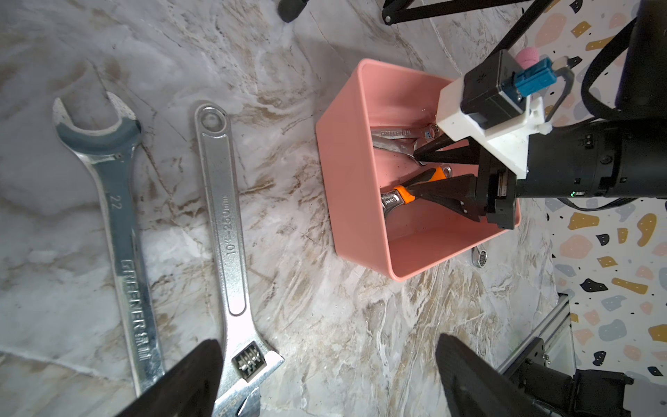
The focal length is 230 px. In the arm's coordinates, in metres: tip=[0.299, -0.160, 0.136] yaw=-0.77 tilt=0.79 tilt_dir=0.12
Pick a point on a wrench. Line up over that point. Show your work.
Wrench: at (103, 148)
Where the gripper would land: (252, 294)
Error right in the picture ≈ -0.099 m
Error up in the picture ≈ 0.096 m
Picture right, in the arm's axes = (cos(yaw), sin(yaw)) = (cos(-0.77), sin(-0.77)) = (0.718, -0.696)
Picture up, in the arm's axes = (-sin(yaw), cos(yaw)) = (0.696, 0.718)
Move = error right × picture right + error up × picture up = -0.099 × (0.718, -0.696) + 0.096 × (0.696, 0.718) = (-0.004, 0.138) m
New position = tip + move = (0.299, -0.160) + (-0.004, 0.138) = (0.295, -0.022) m
Length of the move = √((-0.004)² + 0.138²) = 0.138 m
Lined up already (within 0.02 m)? 0.138 ≥ 0.02, so no
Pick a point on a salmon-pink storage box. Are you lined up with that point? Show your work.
Salmon-pink storage box: at (387, 94)
Where the gripper would land: (252, 294)
Error right in the picture ≈ 0.107 m
Error up in the picture ≈ 0.173 m
Picture right, in the arm's axes = (cos(yaw), sin(yaw)) = (cos(-0.77), sin(-0.77)) = (0.718, -0.696)
Picture up, in the arm's axes = (-sin(yaw), cos(yaw)) = (0.696, 0.718)
Move = error right × picture right + error up × picture up = 0.107 × (0.718, -0.696) + 0.173 × (0.696, 0.718) = (0.197, 0.050) m
New position = tip + move = (0.299, -0.160) + (0.197, 0.050) = (0.496, -0.110) m
Length of the move = √(0.197² + 0.050²) = 0.203 m
Lined up (within 0.02 m)? 0.203 ≥ 0.02, so no
